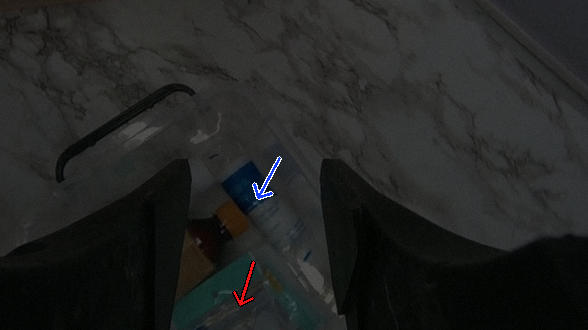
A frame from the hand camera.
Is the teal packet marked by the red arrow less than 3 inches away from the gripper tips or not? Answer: No
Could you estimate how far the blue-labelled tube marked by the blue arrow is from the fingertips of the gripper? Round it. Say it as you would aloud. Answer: Eight inches
